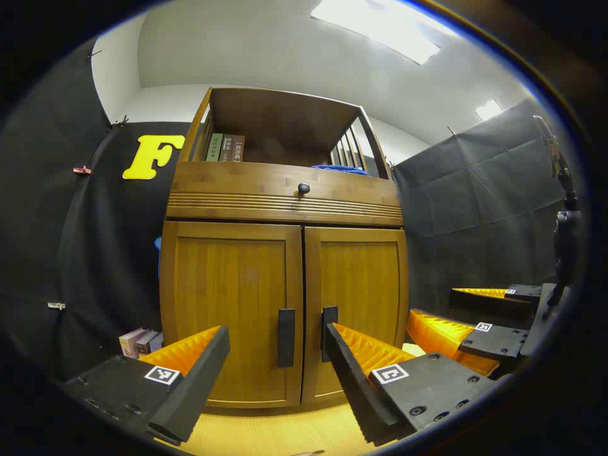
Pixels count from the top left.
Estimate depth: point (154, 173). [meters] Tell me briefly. Point (154, 173) is at a depth of 0.701 m.
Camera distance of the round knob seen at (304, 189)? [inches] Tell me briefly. The round knob seen at (304, 189) sits 16.6 in from the camera.
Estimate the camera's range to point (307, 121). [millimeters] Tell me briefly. Point (307, 121) appears at a camera distance of 754 mm.
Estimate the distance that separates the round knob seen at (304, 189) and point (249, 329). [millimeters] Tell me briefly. Taking depth into account, the round knob seen at (304, 189) and point (249, 329) are 339 mm apart.
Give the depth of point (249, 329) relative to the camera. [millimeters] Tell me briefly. The distance from the camera to point (249, 329) is 328 mm.
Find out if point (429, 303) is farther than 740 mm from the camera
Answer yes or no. Yes.
